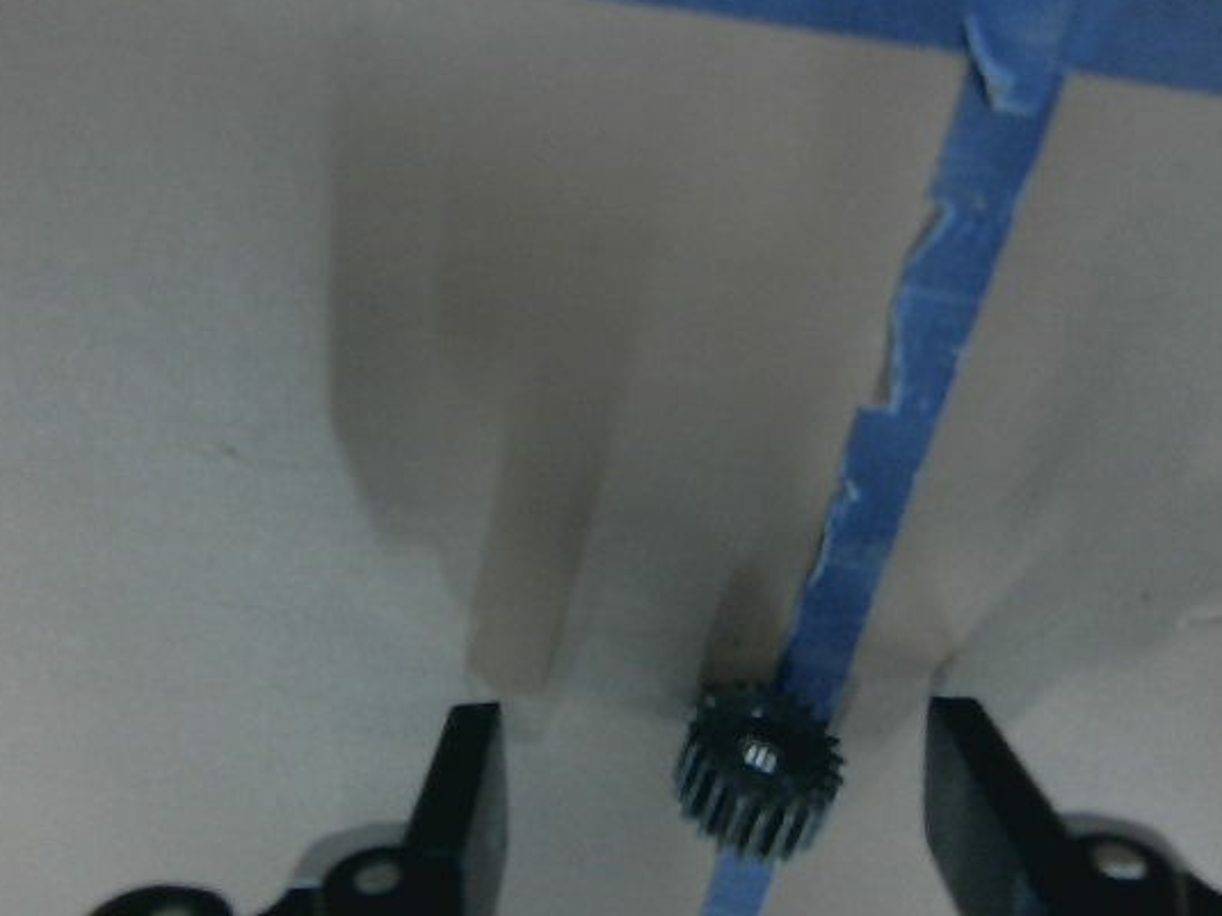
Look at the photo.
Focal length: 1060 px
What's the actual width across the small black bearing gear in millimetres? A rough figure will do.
20 mm.
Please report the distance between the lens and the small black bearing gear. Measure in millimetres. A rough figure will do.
138 mm.
